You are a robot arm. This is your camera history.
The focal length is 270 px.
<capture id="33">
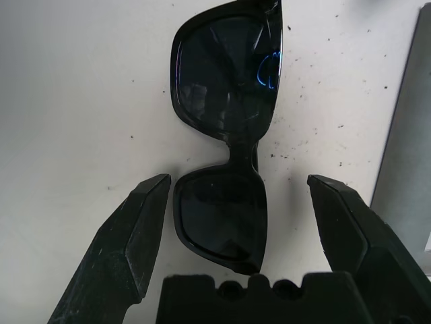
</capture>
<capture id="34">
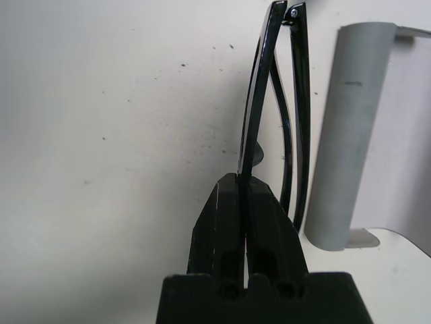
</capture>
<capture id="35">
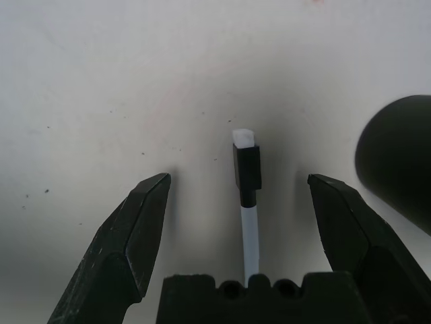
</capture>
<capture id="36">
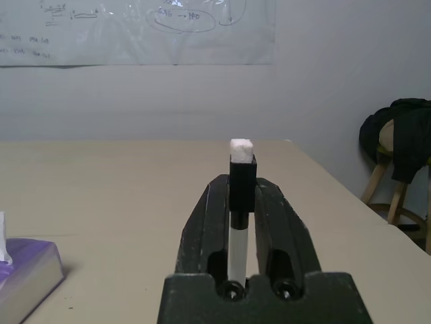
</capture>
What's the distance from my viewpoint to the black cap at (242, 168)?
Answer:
4.4 inches
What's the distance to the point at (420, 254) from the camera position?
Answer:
16.1 inches
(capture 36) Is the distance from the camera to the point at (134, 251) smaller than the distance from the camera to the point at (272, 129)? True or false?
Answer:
true
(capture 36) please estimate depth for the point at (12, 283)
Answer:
11.3 inches
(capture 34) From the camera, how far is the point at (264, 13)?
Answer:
6.3 inches
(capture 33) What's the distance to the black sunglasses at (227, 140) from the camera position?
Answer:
5.2 inches
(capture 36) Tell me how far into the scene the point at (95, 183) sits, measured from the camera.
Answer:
25.6 inches
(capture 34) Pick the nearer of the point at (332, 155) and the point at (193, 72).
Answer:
the point at (193, 72)
